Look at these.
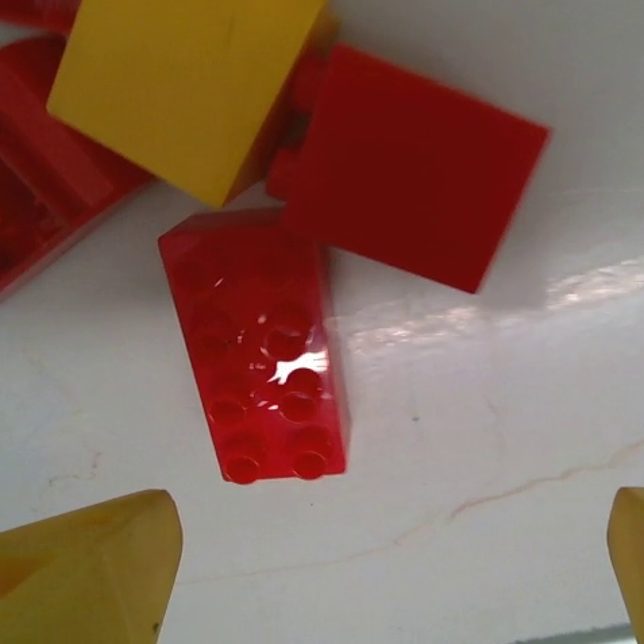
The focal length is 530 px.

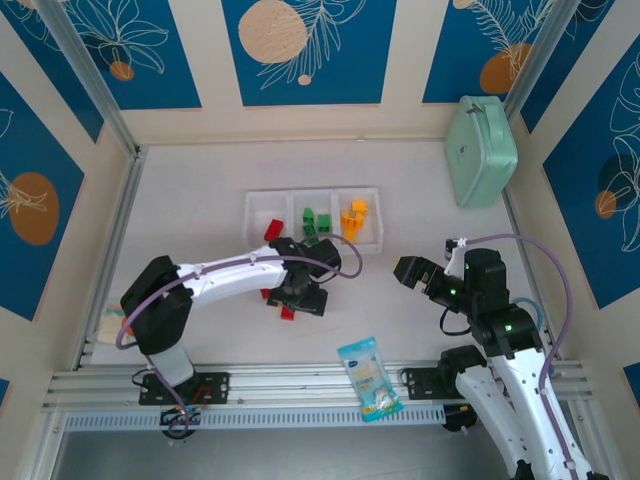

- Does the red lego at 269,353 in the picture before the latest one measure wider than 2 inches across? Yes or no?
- No.
